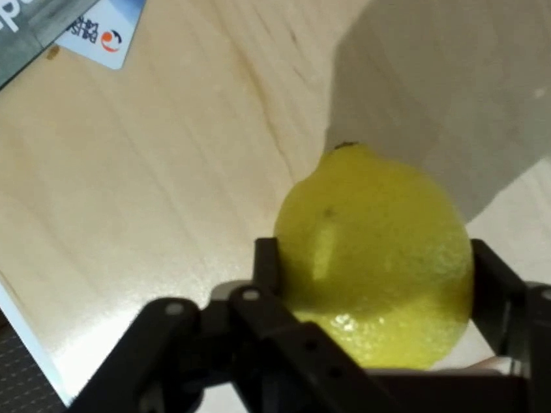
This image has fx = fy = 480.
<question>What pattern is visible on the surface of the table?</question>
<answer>Light wood grain</answer>
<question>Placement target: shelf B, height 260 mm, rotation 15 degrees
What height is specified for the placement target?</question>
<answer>260 mm</answer>
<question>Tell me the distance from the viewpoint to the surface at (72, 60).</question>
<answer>198 millimeters, roughly.</answer>
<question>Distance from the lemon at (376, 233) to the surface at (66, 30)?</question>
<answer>Straight line: 150 millimeters.</answer>
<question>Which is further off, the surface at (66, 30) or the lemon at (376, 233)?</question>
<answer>The surface at (66, 30) is deeper.</answer>
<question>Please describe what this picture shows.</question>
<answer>A black gripper holds a yellow lemon above a light wooden table, with a printed card and a grey item partly visible at the upper left.</answer>
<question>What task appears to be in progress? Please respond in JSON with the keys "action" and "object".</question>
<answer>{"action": "grasping", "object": "lemon"}</answer>
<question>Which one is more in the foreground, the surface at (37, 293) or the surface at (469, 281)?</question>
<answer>I'd say the surface at (469, 281).</answer>
